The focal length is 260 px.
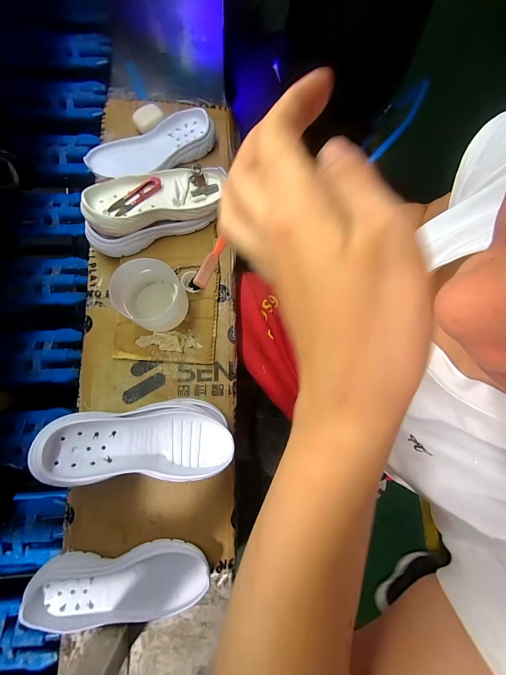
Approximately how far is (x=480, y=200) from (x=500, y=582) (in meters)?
0.269

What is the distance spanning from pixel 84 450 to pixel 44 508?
0.216 meters

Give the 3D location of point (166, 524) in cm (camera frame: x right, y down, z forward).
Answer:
(-12.8, 27.8, 39.4)

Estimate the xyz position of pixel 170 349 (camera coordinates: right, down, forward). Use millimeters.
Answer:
(-134, 19, 429)

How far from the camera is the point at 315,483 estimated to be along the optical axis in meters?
0.093

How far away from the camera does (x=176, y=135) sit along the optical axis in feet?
1.672

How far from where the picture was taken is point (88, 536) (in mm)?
374

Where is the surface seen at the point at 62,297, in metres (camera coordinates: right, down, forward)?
(-0.355, -0.074, 0.493)

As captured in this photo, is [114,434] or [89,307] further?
[89,307]

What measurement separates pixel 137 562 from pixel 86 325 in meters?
0.362

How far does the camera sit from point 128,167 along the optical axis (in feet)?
1.599

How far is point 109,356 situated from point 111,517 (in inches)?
9.41

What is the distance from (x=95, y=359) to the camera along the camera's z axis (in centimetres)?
43.8

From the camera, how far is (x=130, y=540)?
15.06 inches

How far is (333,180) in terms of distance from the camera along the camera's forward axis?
0.314 feet

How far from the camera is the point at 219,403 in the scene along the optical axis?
43.6 centimetres

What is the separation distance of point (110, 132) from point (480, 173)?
624 millimetres

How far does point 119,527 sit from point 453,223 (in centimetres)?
55.2

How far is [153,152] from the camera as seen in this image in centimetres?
49.7

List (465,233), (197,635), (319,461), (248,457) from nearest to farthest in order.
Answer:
(319,461) → (465,233) → (197,635) → (248,457)

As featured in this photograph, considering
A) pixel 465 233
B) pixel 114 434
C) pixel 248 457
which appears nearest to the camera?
pixel 465 233

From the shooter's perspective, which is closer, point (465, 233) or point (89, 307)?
point (465, 233)

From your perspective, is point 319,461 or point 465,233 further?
point 465,233
